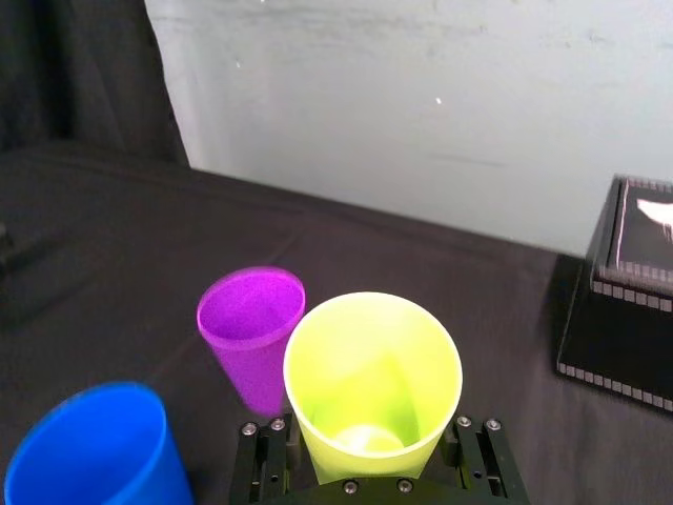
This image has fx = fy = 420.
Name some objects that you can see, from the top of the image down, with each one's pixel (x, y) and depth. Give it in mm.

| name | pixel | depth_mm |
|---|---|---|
| purple cup | [248, 317] | 281 |
| black box | [617, 338] | 244 |
| blue cup | [110, 444] | 218 |

